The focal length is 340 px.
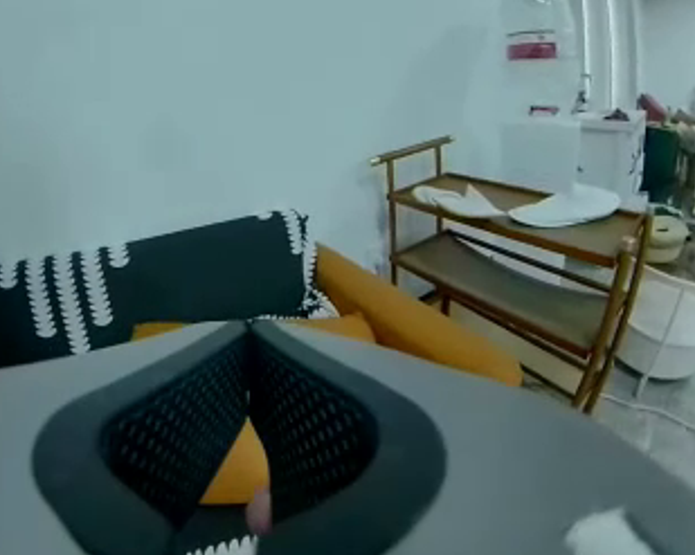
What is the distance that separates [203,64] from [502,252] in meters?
1.048

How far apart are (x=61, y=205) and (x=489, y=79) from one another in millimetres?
1651

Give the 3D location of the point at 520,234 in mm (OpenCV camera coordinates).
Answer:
(394, -78, 774)

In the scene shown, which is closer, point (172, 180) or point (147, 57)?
point (147, 57)

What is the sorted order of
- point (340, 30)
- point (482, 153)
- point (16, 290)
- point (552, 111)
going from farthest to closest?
point (482, 153), point (552, 111), point (340, 30), point (16, 290)

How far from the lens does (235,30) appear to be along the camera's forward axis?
640 millimetres

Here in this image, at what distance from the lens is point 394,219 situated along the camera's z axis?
1.116 metres

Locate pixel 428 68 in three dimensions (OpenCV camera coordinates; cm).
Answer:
(32.9, -71.6, 108.1)

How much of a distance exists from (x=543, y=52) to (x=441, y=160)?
543 mm

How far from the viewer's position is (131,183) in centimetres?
65.5

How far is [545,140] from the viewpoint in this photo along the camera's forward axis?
1.146m

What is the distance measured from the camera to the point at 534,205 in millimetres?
830

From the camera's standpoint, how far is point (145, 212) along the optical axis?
0.705 m

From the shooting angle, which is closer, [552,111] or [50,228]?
[50,228]

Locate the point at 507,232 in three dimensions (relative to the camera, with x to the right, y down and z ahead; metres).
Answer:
(0.371, -0.087, 0.795)

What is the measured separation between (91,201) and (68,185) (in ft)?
0.210

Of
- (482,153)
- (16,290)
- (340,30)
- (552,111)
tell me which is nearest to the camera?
(16,290)

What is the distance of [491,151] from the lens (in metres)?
1.487

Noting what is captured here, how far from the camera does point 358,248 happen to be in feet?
3.913

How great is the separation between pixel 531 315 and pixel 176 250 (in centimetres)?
88.3

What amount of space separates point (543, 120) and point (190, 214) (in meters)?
1.238

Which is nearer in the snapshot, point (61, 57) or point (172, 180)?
point (61, 57)

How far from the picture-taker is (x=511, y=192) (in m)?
0.975
